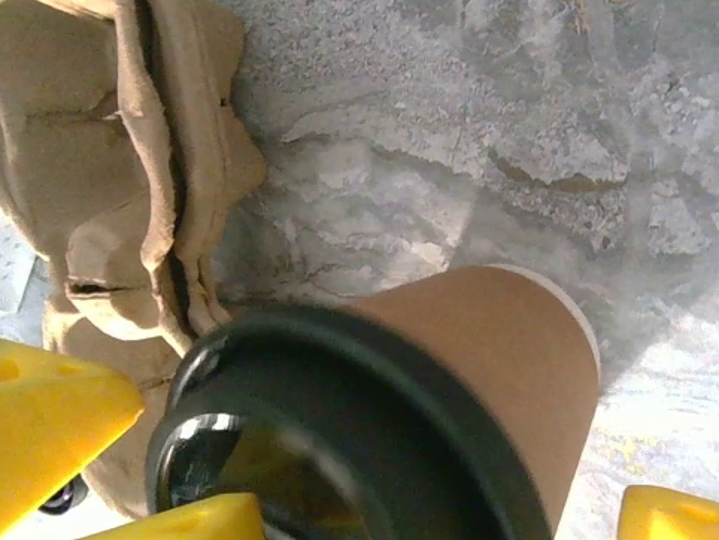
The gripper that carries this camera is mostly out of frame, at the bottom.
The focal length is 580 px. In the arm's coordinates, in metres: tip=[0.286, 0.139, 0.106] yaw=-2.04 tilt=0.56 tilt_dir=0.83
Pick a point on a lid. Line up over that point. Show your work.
Lid: pixel (404, 516)
Where the gripper would land: (441, 518)
Error right in the picture ≈ 0.000 m
Error up in the picture ≈ 0.007 m
Picture right, in the arm's axes = (cos(yaw), sin(yaw)) = (cos(-2.04), sin(-2.04)) = (-0.452, -0.892)
Picture up, in the arm's axes = (-sin(yaw), cos(yaw)) = (0.892, -0.452)
Move = error right · picture right + error up · picture up = 0.000 · (-0.452, -0.892) + 0.007 · (0.892, -0.452) = (0.006, -0.003) m
Target = tip + move = (0.286, 0.139) + (0.006, -0.003) = (0.292, 0.136) m
Distance to move = √(0.006² + (-0.003)²) = 0.007 m
Lined up to begin with (within 0.02 m)? 0.007 < 0.02, so yes
